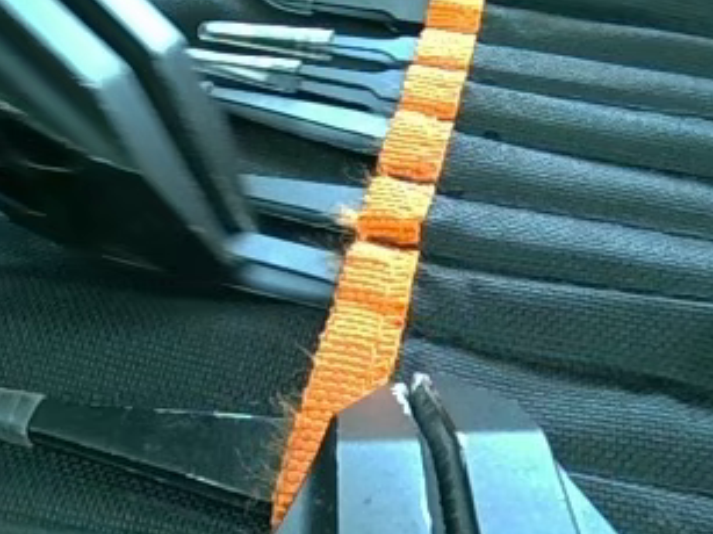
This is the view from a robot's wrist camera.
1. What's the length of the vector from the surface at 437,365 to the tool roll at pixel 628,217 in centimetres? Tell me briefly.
About 4.1cm, straight-line.
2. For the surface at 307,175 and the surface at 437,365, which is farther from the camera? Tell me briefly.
The surface at 307,175 is farther.
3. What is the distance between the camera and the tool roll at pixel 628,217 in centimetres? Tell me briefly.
Looks like 13.9cm.
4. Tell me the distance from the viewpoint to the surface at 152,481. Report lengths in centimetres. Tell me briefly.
The surface at 152,481 sits about 10.7cm away.
